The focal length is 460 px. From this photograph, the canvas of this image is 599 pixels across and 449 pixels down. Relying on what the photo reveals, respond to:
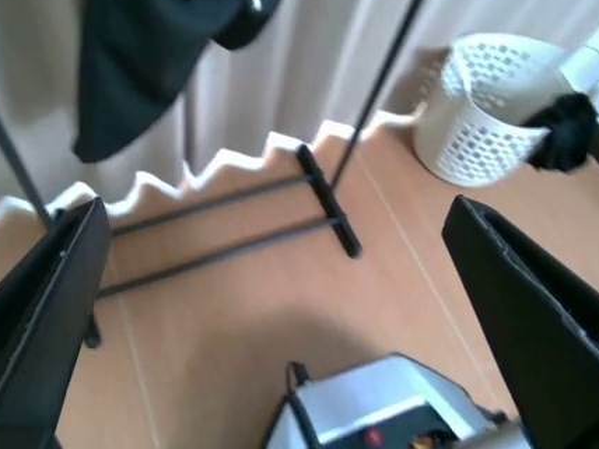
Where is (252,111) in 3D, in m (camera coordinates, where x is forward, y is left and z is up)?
(1.223, 0.130, 0.305)

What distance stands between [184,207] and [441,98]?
808 millimetres

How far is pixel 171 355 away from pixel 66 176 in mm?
555

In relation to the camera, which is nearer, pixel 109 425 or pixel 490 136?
pixel 109 425

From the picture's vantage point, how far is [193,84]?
1006 millimetres

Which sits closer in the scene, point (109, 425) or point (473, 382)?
point (109, 425)

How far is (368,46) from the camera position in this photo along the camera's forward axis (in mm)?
1263

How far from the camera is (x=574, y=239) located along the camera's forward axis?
1533 mm

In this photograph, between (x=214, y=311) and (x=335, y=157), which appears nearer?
(x=214, y=311)

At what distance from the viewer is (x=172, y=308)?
3.794 feet

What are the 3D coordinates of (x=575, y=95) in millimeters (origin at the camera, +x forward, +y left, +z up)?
(1300, -727, 342)

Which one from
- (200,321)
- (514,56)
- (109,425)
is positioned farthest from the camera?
(514,56)

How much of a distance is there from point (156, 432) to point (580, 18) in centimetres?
169.0

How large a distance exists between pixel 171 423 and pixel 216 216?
57.7 cm

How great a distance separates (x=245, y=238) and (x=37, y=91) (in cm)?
64.9

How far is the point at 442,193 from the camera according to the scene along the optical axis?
152.0 centimetres

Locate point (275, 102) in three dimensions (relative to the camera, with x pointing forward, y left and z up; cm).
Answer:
(127.6, 7.3, 34.0)

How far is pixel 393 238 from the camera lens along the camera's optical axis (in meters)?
1.396

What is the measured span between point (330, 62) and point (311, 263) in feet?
1.771

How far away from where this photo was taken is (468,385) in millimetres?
1217

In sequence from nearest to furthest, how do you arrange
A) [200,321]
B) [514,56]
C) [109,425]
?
[109,425], [200,321], [514,56]

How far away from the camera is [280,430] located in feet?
2.897

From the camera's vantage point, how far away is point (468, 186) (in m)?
1.545
